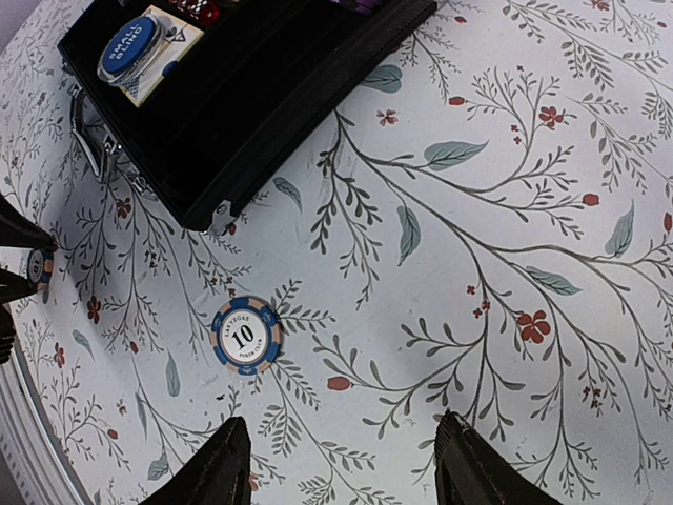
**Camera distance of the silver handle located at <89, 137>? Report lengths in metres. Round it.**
about 0.23 m

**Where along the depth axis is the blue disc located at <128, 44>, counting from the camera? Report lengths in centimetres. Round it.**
about 19 cm

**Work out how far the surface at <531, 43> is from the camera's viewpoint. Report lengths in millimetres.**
about 162 mm

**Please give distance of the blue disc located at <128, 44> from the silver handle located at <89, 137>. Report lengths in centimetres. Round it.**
about 9 cm

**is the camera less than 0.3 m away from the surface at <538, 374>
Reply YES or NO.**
YES

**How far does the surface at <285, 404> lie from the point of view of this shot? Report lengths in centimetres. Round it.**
about 17 cm

